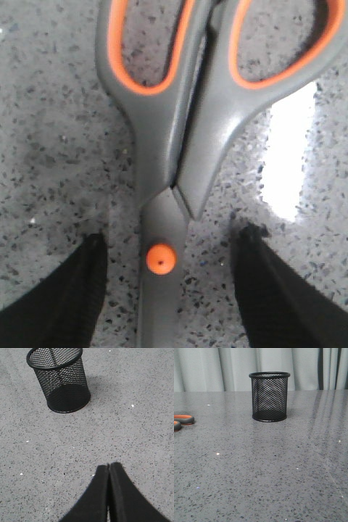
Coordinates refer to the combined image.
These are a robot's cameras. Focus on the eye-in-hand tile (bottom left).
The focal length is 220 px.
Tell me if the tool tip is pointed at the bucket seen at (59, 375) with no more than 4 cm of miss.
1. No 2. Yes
1.
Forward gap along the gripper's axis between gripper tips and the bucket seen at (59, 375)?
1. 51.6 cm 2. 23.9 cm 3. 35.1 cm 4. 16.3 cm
2.
